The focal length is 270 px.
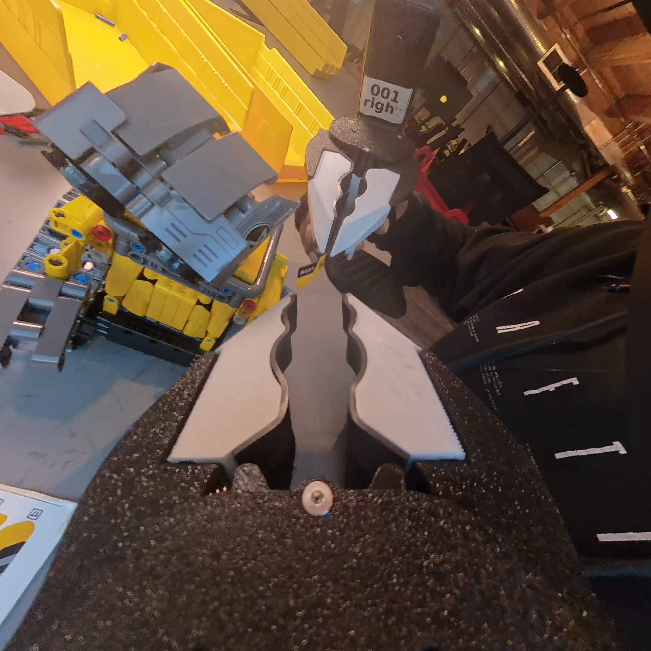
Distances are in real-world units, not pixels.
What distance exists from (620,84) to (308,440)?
7481mm

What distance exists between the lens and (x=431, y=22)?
6.64 inches

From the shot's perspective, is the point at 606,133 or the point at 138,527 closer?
the point at 138,527

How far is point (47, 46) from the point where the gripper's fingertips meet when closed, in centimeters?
34.1

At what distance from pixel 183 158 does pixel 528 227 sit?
4.63 meters

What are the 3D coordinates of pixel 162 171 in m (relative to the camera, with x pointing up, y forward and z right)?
(0.063, 0.111, -0.066)

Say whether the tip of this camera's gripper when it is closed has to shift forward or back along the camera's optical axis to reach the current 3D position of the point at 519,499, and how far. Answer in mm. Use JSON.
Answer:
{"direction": "back", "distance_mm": 97}

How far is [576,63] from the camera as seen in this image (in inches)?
178.42

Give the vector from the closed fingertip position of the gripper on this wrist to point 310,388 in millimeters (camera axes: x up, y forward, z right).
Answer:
(-83, 143, -17)

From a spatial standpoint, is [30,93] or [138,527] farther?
[30,93]

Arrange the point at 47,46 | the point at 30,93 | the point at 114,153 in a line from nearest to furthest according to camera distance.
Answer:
the point at 114,153
the point at 47,46
the point at 30,93

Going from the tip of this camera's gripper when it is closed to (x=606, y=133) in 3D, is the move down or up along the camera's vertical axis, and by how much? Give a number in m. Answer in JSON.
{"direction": "up", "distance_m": 3.236}

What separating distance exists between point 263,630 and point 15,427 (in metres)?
0.21

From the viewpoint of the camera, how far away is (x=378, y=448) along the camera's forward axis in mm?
69

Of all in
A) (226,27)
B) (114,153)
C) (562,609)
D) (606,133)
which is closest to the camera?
(562,609)

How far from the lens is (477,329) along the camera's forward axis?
28.9cm

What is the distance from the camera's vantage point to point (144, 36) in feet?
1.34

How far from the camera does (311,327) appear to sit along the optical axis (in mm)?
348

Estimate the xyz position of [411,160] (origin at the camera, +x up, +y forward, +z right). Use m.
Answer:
(0.135, 0.223, 0.070)

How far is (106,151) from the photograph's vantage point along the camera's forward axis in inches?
3.81

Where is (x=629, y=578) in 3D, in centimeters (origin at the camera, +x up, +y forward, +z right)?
(-13.0, 14.1, 15.6)

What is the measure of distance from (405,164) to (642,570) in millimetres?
283

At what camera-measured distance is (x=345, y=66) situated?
236.4 centimetres

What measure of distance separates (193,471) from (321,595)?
1.40 inches

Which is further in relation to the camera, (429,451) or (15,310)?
(15,310)

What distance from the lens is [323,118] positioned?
0.55 metres

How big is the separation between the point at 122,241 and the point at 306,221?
0.447 feet
